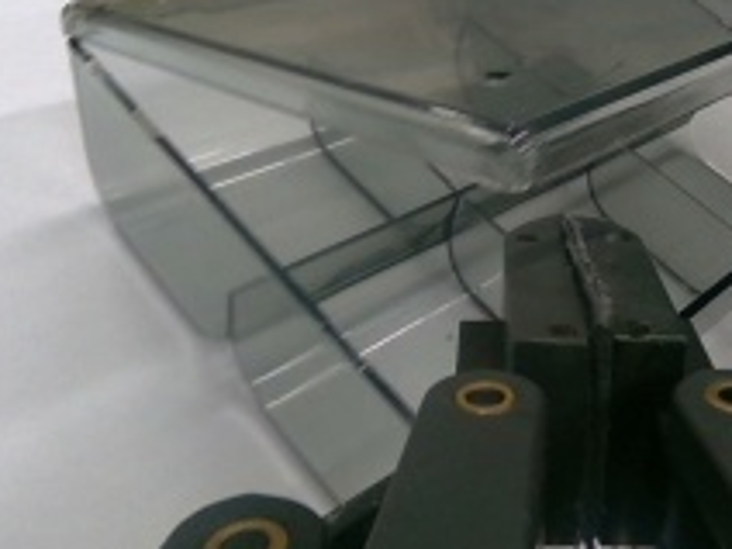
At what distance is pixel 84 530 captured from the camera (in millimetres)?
145

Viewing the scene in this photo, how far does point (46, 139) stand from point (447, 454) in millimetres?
182

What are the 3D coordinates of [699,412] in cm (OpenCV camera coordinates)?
(3.1, 1.3, 6.6)

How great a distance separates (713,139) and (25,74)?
21.7cm

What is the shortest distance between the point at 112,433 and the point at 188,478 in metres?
0.02

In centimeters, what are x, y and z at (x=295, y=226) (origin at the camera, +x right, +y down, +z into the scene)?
(-1.7, -1.3, 20.0)

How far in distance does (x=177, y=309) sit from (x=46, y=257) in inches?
1.31

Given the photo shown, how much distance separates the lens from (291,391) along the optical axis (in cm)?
16.0

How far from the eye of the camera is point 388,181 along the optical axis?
0.22m

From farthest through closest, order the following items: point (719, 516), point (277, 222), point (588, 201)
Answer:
point (588, 201)
point (277, 222)
point (719, 516)

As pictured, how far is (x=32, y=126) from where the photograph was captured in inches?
8.51

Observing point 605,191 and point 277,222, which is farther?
point 605,191

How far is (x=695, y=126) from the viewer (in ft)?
0.82

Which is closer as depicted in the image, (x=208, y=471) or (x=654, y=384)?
(x=654, y=384)

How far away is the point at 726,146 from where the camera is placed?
242mm

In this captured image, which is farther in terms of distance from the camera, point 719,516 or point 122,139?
point 122,139

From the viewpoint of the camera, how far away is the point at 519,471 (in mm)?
61

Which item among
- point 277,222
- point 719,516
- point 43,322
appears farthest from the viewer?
point 277,222

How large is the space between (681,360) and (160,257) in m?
0.13

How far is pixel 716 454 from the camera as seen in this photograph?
61 millimetres

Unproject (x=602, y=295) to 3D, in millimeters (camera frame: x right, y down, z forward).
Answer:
(27, 2, 84)

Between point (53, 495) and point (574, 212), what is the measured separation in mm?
153

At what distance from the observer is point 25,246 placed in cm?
18.8
